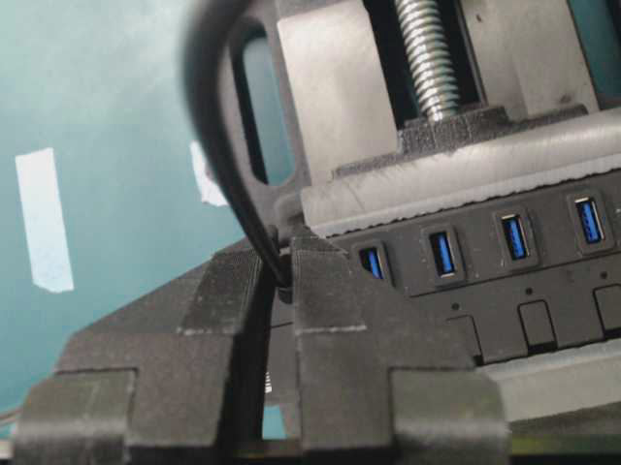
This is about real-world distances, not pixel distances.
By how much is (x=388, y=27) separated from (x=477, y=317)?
11.9 centimetres

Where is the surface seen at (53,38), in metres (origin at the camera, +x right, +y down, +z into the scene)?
(-0.112, -0.090, 0.278)

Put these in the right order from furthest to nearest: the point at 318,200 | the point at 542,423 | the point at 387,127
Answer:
the point at 387,127 → the point at 318,200 → the point at 542,423

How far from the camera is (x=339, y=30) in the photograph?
0.738 feet

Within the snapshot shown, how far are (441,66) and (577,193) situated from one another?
0.059m

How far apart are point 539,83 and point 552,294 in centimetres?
7.6

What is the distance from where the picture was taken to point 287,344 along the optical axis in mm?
193

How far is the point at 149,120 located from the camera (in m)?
0.266

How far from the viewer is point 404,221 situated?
18.9cm

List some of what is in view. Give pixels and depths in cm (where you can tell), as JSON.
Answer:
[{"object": "hub", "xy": [505, 292], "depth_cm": 18.1}, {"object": "cable", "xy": [218, 145]}]

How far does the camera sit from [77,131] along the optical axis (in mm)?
272

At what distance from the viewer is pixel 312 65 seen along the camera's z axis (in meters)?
0.225

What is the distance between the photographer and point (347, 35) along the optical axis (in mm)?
224

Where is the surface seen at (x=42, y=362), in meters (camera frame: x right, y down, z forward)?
(-0.111, 0.051, 0.264)

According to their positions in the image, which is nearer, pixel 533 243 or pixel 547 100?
pixel 533 243

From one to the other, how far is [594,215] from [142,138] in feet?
0.585

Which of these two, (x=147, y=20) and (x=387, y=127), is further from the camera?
(x=147, y=20)

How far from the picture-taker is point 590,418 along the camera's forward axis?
179 mm
